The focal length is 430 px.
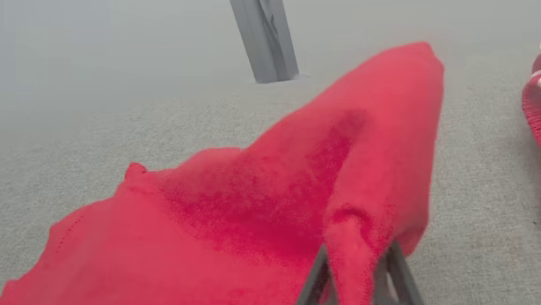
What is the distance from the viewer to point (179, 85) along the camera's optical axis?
2.368ft

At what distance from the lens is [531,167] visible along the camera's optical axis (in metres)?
0.211

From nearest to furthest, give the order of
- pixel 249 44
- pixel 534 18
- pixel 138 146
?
pixel 138 146 → pixel 534 18 → pixel 249 44

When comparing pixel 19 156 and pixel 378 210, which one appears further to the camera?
pixel 19 156

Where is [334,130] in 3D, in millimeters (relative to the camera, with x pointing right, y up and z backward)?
(16, 6, -111)

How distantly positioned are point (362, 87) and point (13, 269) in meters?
0.220

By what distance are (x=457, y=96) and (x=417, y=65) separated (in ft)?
0.640

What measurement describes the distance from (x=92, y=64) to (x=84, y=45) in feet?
0.096

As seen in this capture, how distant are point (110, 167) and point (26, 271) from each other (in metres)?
0.093

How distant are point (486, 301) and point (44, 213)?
25.3cm

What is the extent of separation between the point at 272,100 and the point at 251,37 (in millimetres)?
347

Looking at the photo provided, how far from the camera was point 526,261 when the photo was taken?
0.542 ft

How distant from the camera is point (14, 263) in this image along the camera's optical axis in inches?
9.83

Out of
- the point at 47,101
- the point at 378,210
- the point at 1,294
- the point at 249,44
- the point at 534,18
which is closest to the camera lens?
the point at 378,210

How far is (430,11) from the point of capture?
0.595 meters

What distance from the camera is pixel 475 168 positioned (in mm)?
220

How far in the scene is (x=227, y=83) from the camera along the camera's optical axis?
71.1cm

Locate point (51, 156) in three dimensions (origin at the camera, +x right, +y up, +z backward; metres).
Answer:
(-0.157, -0.005, -0.354)

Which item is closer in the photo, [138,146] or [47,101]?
[138,146]

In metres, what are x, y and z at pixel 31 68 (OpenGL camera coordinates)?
(-0.355, 0.122, -0.751)

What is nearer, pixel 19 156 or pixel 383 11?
pixel 19 156

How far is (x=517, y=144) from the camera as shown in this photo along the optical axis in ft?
0.750

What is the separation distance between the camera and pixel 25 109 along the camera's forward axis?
79.2cm
